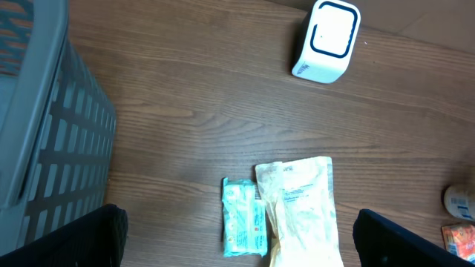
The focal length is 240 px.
Which is farther from the robot gripper's fingertips: the teal packet, or the white barcode scanner? Answer: The white barcode scanner.
For moving the grey basket at [58, 112] to the teal packet, state the direction in the image: up or down. Answer: Down.
Compared to the grey basket at [58, 112], does the teal packet lie to the left or the right in this wrist-camera image? Answer: Right.
depth check: moving the teal packet to the grey basket at [58, 112], does it go closer to the camera or farther from it? Answer: Closer.
